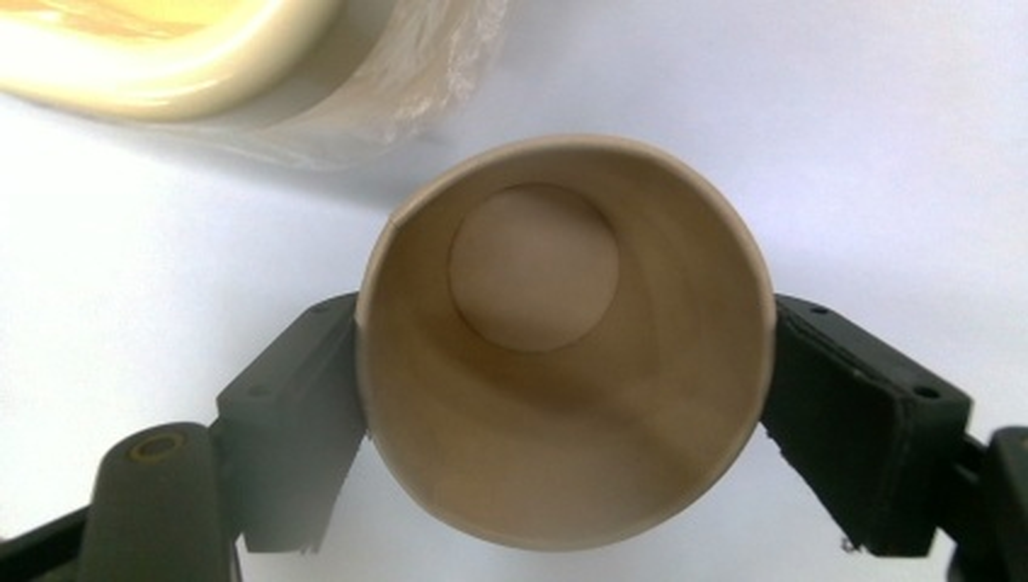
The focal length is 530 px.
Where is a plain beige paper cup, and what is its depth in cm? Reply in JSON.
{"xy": [566, 304], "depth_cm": 17.5}
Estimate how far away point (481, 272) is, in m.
0.172
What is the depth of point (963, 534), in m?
0.066
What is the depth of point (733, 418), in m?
0.093
